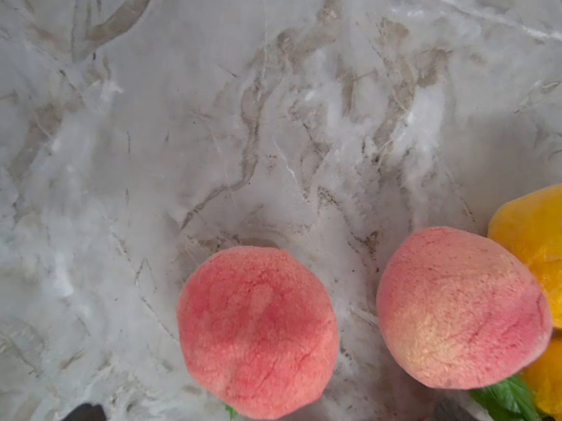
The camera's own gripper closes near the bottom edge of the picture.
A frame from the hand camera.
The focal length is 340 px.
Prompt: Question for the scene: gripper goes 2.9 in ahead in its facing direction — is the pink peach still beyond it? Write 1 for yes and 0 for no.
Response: 0

